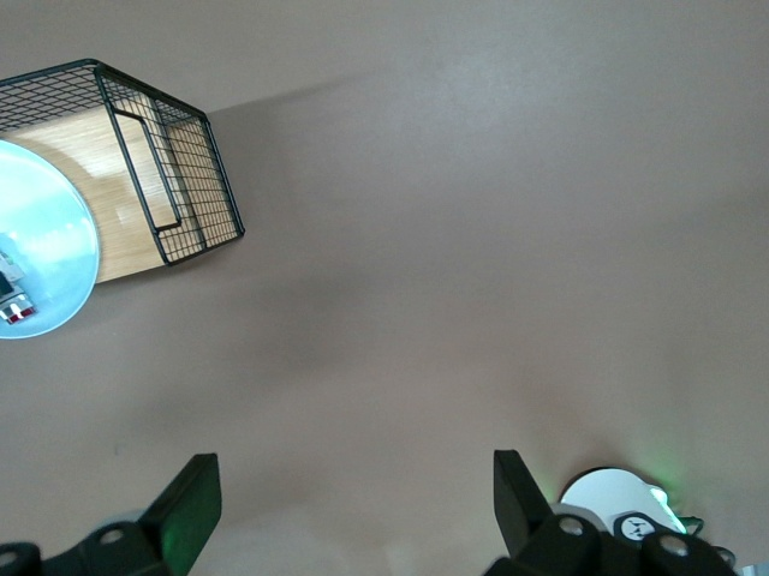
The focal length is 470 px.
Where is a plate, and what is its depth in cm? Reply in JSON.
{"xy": [49, 237], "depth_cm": 43.9}
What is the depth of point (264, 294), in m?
0.63
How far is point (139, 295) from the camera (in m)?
0.63
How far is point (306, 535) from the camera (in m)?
0.73
